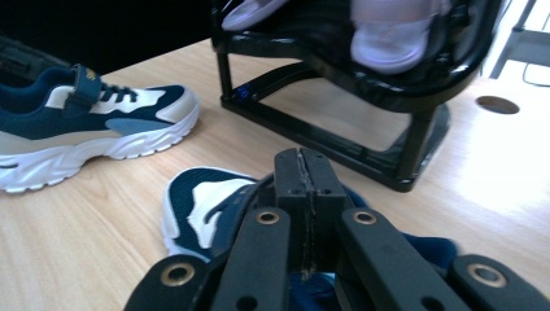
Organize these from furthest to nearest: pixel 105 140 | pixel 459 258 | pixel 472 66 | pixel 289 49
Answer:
pixel 105 140 > pixel 289 49 > pixel 472 66 > pixel 459 258

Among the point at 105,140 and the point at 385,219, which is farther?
the point at 105,140

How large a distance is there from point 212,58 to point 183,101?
23.7 centimetres

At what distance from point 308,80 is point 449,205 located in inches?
10.75

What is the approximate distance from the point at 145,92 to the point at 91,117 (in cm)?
6.8

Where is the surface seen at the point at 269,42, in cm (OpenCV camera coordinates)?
(-0.5, -11.3, 27.8)

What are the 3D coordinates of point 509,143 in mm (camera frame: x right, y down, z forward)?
(263, -14, 312)

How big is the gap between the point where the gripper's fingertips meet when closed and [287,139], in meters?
0.222

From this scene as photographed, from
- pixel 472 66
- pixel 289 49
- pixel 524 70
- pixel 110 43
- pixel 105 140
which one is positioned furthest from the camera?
pixel 524 70

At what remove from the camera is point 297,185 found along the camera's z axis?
0.274 ft

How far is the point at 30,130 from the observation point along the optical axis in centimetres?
25.5

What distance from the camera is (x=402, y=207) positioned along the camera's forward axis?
0.250 meters

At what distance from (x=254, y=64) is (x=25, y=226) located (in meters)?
0.389

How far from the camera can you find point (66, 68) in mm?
297

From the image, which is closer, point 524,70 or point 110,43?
point 110,43

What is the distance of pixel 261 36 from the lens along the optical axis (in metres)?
0.282

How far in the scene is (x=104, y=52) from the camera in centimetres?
59.1

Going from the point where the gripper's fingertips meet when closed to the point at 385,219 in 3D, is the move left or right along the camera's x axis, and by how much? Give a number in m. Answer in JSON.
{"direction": "right", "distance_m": 0.019}

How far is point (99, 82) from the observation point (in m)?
0.278

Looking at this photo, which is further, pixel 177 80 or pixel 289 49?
pixel 177 80

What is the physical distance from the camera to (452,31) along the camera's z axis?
0.177m

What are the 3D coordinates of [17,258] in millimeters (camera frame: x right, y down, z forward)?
(-206, 83, 225)

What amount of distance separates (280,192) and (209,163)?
234 mm

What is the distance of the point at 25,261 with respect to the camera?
0.732 feet

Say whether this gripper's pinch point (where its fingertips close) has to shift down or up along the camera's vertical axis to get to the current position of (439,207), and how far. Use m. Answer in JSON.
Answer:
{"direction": "down", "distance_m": 0.038}

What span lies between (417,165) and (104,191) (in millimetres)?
300

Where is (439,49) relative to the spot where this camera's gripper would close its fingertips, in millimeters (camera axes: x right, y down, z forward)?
(104, -81, 78)
